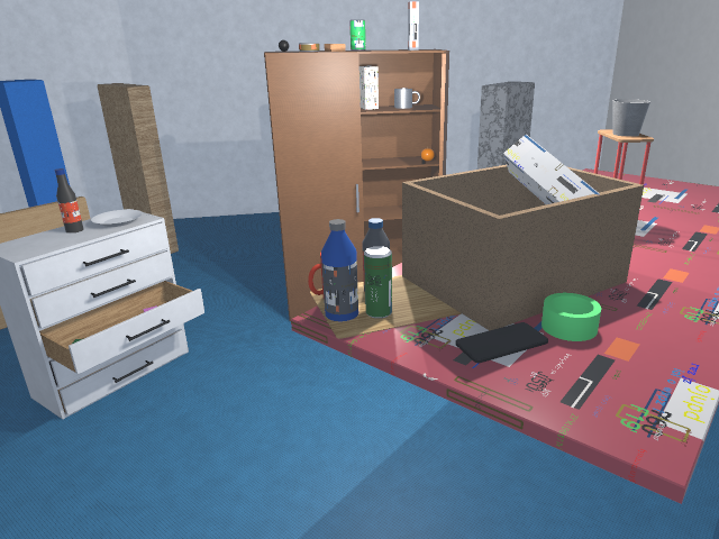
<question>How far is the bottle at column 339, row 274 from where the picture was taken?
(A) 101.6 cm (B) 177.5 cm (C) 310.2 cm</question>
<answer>A</answer>
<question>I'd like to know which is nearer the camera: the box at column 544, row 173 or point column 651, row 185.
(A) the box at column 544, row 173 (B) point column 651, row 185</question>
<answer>A</answer>
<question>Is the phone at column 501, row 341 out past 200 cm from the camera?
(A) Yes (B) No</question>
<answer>B</answer>
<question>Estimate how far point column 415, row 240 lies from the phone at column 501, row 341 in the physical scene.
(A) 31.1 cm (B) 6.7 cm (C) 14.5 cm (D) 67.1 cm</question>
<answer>A</answer>
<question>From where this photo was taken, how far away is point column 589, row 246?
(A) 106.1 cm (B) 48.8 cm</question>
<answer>A</answer>
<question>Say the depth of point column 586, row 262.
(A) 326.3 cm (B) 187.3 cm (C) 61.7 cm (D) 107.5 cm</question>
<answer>D</answer>
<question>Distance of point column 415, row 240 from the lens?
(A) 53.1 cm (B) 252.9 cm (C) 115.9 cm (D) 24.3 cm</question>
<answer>C</answer>
